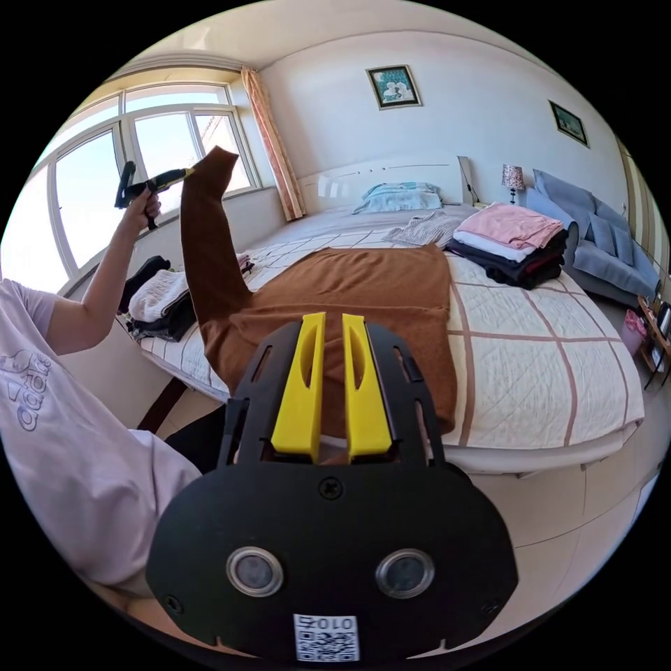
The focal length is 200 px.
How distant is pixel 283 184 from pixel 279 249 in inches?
56.10

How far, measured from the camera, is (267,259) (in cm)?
99.5

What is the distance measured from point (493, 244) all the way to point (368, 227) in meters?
0.839

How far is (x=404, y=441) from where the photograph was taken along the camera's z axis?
0.060 m

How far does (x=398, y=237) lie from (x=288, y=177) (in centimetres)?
195.9

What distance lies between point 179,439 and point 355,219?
5.511 feet

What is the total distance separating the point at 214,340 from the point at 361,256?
552 millimetres

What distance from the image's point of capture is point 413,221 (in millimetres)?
808

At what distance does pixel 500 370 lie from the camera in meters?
0.237

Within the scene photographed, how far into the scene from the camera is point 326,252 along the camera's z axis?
2.597 ft

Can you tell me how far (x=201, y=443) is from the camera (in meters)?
0.396

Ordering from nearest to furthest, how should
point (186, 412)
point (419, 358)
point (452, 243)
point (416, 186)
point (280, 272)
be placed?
point (419, 358) → point (452, 243) → point (280, 272) → point (186, 412) → point (416, 186)

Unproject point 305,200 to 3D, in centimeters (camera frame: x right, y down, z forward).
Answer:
(-39.9, -183.9, 213.6)

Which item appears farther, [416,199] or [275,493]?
[416,199]

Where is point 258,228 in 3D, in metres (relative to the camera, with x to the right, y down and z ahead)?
(-0.808, -1.186, 1.748)

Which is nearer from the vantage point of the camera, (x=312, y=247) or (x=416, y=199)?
(x=312, y=247)

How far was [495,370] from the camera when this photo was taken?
9.49 inches

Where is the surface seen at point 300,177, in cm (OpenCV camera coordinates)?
(-46.7, -210.6, 196.7)

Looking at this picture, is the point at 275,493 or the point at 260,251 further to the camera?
the point at 260,251

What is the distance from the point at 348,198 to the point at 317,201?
410mm

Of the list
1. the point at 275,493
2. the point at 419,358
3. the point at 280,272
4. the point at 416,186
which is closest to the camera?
the point at 275,493

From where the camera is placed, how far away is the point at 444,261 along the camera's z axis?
20.13 inches

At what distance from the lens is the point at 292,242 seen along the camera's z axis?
1178 millimetres
